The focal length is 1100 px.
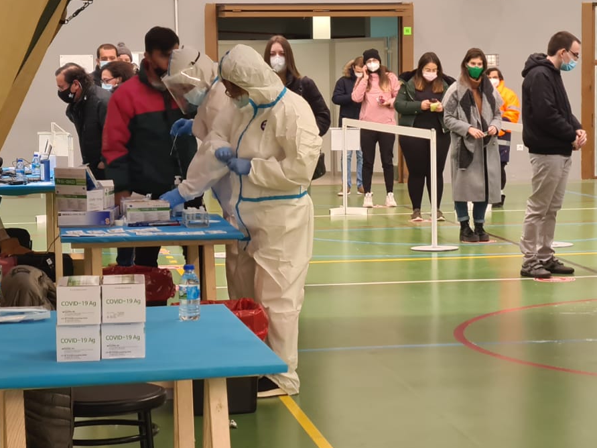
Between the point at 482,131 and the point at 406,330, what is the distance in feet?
11.2

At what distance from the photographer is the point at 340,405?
4.69 meters

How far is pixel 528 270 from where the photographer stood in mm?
7732

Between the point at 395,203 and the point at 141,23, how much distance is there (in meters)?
4.75

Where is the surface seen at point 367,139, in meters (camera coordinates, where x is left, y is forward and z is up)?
(-0.82, 13.01, 1.00)

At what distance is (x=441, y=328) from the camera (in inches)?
243

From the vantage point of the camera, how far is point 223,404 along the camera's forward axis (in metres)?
2.70

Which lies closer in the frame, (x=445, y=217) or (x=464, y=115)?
(x=464, y=115)

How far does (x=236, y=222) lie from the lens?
4.93m

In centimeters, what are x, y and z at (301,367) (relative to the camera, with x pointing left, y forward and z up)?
(-1, 539, -70)

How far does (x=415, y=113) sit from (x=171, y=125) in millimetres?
5433

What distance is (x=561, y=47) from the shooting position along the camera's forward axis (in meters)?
7.43

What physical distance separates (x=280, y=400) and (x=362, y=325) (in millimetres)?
1601

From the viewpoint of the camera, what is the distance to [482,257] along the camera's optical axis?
28.6 feet

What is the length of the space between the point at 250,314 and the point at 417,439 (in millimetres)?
868

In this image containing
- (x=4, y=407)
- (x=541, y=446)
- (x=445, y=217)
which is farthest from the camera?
(x=445, y=217)

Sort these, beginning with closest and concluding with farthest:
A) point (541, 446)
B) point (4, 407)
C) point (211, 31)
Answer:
point (4, 407)
point (541, 446)
point (211, 31)

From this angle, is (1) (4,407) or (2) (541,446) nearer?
(1) (4,407)

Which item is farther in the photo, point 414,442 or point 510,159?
point 510,159

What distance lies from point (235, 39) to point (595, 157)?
5.75 meters

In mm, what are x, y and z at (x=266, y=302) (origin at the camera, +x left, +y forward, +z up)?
(138, 4792, -340)

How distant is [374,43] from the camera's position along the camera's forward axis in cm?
1728

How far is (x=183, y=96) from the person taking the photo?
17.9 feet
